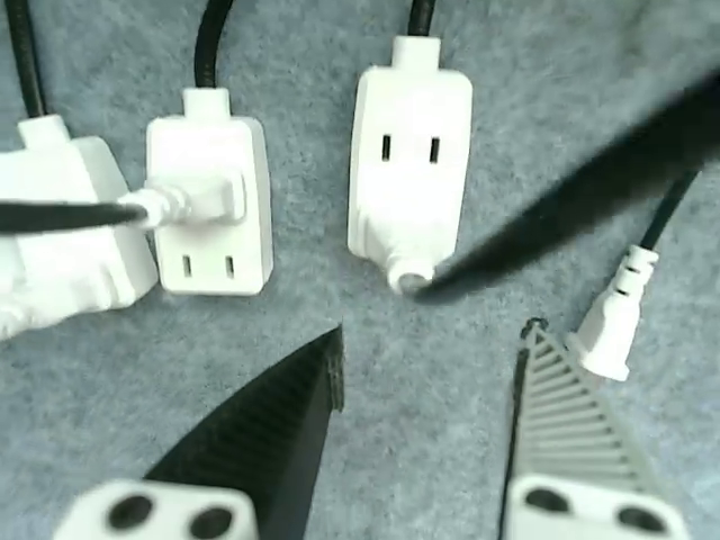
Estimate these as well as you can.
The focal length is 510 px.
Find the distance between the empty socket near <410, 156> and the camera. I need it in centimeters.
12.5 centimeters.
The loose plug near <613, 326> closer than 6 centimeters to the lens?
No.
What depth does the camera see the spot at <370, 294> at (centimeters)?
16.5 centimeters.
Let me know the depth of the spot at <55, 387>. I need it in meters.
0.188 meters.
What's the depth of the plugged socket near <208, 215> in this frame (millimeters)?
117 millimeters.
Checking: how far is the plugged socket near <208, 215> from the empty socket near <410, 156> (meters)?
0.050 meters.
